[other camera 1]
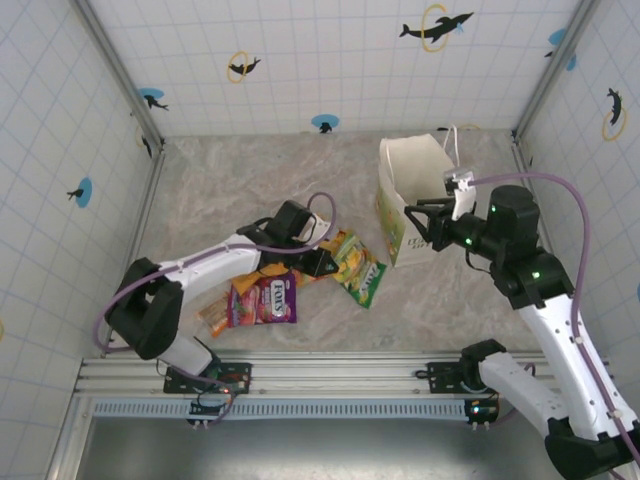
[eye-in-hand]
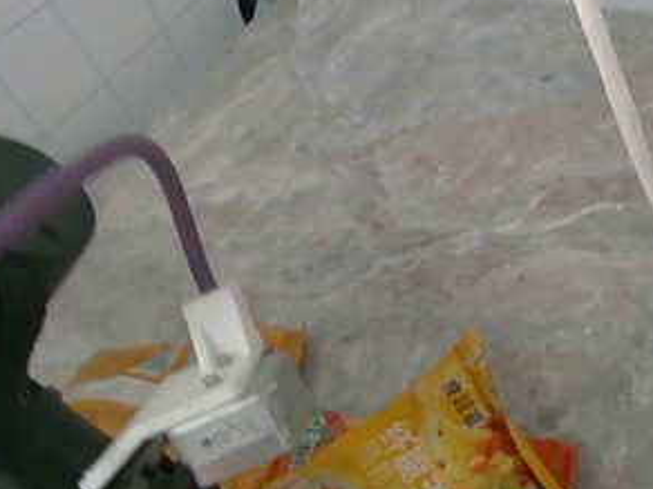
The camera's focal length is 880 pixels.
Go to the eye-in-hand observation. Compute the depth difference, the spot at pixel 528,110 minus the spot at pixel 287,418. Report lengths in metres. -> Subtracting the depth of the spot at pixel 287,418 from that of the spot at pixel 528,110 gives 0.364 m.
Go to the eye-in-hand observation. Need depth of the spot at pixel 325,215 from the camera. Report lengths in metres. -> The distance between the camera and the spot at pixel 325,215 comes out to 0.664 m.
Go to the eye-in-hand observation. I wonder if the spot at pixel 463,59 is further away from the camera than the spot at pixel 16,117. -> no
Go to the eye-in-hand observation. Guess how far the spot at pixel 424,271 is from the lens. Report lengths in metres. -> The camera is separated from the spot at pixel 424,271 by 0.585 m.
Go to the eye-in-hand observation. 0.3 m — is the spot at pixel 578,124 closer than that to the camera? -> no
